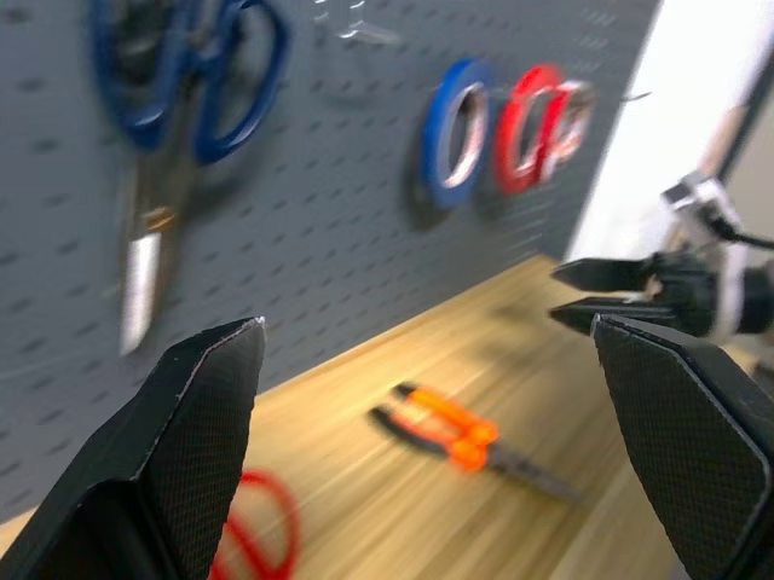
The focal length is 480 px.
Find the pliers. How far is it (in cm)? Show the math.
Pixel: (468, 441)
Endpoints: (468, 469), (491, 421)
Apparent size = √((491 - 468)² + (469 - 421)²) = 53 px
Real size ≈ 4.2 cm
Depth = focal length · real size / apparent size = 480 · 4.2 / 53 = 38.0 cm
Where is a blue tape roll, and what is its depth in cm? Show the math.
Pixel: (468, 77)
Endpoints: (439, 208), (471, 60)
Apparent size = √((471 - 439)² + (208 - 60)²) = 151 px
Real size ≈ 11.4 cm
Depth = focal length · real size / apparent size = 480 · 11.4 / 151 = 36.2 cm
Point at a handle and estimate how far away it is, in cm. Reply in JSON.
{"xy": [211, 148], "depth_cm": 22.1}
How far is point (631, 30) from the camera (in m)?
0.57
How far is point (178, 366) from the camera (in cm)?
7.3
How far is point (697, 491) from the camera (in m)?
0.07
